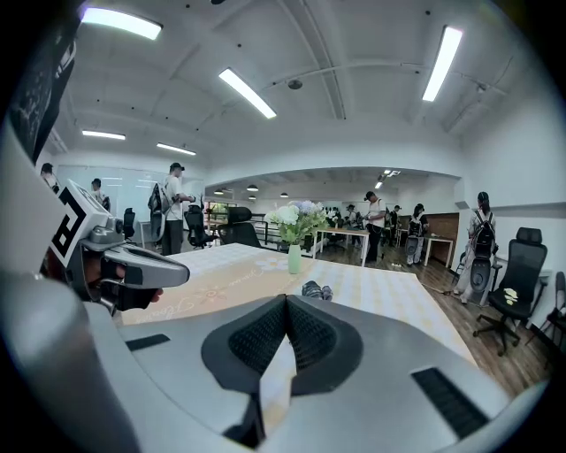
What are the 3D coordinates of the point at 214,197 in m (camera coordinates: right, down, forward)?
(-2.680, -1.156, 4.737)

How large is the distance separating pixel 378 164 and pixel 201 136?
4.79 meters

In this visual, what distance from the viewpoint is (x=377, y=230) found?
8.100 feet

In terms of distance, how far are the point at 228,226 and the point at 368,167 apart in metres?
2.53

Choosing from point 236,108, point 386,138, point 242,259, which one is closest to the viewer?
point 242,259

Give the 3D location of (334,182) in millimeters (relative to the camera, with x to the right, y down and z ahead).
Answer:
(1799, -1607, 4460)

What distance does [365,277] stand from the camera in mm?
510

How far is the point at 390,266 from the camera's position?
2142mm

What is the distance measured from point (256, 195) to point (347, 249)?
3.37m

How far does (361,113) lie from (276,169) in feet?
7.32

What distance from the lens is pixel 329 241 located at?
3.77 m

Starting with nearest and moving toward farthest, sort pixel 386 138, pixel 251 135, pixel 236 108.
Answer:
pixel 386 138, pixel 236 108, pixel 251 135

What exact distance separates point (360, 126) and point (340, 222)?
2.15 metres

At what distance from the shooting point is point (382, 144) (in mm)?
1911

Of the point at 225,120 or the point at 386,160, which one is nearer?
the point at 386,160

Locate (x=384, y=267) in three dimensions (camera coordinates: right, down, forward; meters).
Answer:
(1.899, 0.757, 2.137)

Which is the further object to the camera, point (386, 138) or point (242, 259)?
point (386, 138)

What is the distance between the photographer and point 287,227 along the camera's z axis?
48.8 cm

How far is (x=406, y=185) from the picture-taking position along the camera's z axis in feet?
10.44

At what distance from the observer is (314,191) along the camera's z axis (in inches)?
190.44

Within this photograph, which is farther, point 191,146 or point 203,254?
point 191,146

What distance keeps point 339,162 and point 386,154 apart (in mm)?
898

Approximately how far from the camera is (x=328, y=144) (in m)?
2.42
